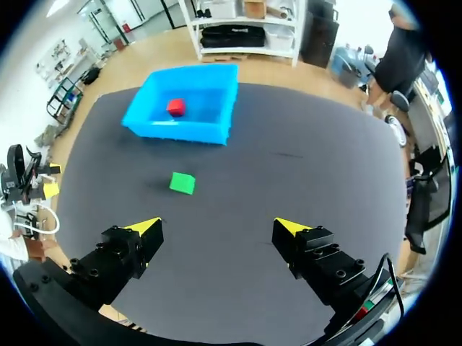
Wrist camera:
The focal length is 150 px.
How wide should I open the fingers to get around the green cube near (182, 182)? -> Close to 4.1 centimetres.
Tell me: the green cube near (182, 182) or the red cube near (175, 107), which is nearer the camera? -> the green cube
